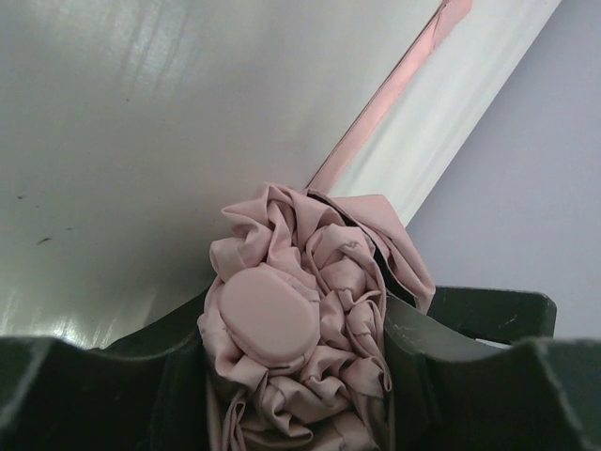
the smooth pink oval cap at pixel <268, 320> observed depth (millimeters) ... 82
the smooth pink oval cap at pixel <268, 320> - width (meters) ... 0.024
